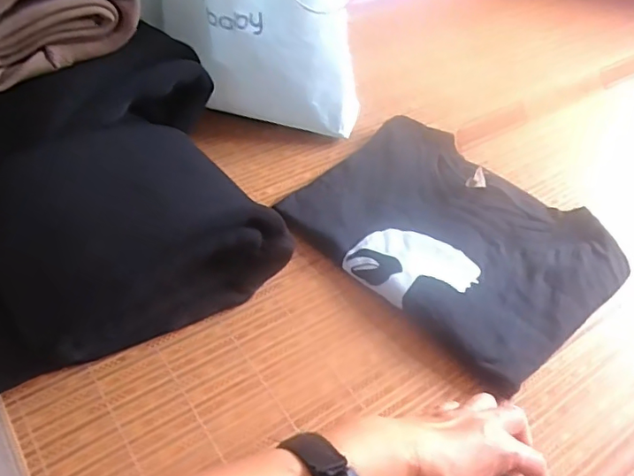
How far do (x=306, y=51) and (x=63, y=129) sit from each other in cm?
27.4

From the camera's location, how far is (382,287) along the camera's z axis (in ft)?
1.753

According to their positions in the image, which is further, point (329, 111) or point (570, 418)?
point (329, 111)

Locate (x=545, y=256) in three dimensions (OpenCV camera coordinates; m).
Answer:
(0.237, 0.019, 0.574)

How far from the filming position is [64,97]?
515 mm

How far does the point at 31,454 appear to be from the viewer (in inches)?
16.06

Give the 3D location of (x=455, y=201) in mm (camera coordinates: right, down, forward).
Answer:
(155, -41, 614)

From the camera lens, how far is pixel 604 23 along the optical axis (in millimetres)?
1092

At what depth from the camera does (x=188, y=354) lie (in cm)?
48.1

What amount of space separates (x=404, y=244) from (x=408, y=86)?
0.363 metres

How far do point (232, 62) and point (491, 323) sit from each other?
0.397 meters

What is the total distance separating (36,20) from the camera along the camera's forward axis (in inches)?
19.58

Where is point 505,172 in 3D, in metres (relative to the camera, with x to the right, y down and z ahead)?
(0.239, -0.083, 0.698)

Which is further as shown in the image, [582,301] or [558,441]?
[582,301]

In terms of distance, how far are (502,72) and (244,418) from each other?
2.354 feet

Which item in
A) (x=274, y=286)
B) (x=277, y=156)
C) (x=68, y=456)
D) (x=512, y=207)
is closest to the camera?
(x=68, y=456)

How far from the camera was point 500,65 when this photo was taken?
0.915 m

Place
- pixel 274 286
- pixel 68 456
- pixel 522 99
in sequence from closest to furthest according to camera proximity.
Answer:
pixel 68 456 < pixel 274 286 < pixel 522 99

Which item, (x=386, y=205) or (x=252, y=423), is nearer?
(x=252, y=423)

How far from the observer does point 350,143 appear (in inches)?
27.97

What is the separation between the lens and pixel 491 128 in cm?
78.2

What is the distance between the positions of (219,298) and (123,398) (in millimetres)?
119

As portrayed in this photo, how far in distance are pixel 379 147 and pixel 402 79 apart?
0.204 metres
